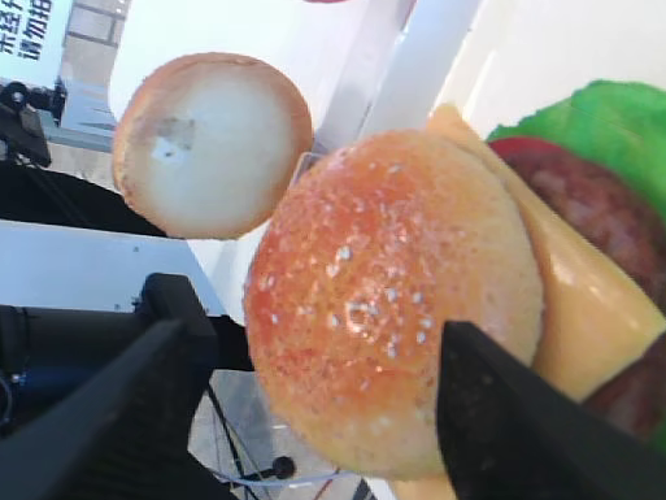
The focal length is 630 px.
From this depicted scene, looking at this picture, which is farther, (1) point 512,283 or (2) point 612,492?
(1) point 512,283

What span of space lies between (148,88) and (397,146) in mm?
142

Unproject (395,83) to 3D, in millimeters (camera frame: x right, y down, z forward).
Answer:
(25, -66, 249)

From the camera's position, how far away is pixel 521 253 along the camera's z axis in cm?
15.0

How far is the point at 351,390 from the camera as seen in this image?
6.01 inches

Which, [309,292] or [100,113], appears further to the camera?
[100,113]

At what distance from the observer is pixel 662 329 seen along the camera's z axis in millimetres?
134

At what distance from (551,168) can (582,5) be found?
0.08m

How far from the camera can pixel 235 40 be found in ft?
1.38

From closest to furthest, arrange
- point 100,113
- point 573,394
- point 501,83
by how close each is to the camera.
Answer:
point 573,394
point 501,83
point 100,113

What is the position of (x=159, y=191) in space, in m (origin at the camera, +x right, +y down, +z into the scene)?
(-0.079, -0.026, 0.284)

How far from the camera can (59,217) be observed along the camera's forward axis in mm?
987

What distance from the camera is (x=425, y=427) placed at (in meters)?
0.15

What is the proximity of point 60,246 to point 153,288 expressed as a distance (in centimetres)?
44.6

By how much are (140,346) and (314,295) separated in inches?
2.42

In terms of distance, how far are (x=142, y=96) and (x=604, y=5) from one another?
0.587ft

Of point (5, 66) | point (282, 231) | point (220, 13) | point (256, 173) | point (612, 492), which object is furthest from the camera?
point (5, 66)

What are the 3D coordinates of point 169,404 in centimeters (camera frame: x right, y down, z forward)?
(-2.7, 2.6, 10.6)

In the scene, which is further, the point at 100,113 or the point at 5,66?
the point at 5,66

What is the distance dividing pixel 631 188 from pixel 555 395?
0.08m

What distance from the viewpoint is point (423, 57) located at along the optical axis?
0.806 feet

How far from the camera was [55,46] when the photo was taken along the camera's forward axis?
2.29m

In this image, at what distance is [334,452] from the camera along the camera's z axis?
0.16 meters
